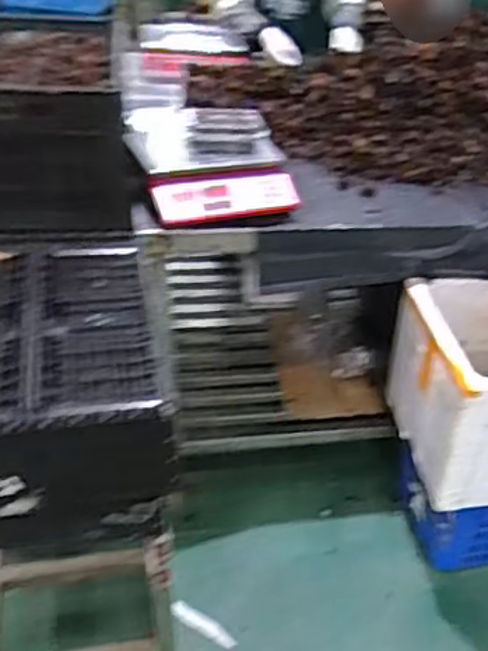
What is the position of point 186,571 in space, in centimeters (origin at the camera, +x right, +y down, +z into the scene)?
(-13.4, 57.5, 178.3)

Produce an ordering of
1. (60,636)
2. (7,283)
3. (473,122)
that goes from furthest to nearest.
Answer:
(473,122) → (60,636) → (7,283)

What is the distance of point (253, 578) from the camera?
1.77 metres

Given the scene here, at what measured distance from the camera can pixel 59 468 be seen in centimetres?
122.4

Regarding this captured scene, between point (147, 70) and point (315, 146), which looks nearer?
point (315, 146)

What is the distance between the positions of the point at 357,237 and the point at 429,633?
2.974ft

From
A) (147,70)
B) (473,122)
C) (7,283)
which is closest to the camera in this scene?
(7,283)

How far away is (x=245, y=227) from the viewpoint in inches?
66.42

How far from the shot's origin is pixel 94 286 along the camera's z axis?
1412mm

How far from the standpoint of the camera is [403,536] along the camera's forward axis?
186.4 cm

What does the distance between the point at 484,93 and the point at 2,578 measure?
5.325 feet

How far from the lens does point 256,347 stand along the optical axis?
2195 mm

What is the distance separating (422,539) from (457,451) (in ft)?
1.47

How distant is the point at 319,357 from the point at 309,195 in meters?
0.53

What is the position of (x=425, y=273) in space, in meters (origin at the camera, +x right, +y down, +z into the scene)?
(0.427, -0.120, 1.811)

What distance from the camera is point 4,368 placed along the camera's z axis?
1.21 m

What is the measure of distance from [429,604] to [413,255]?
81.7 cm

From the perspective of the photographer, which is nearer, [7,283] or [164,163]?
[7,283]

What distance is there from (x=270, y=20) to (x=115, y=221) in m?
1.08

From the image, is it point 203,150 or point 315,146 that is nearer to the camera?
point 203,150

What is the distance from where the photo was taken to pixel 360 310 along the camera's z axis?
2.19 meters

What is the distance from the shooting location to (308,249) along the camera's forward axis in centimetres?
175.6

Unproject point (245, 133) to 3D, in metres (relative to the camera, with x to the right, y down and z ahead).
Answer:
(0.010, -0.402, 1.747)
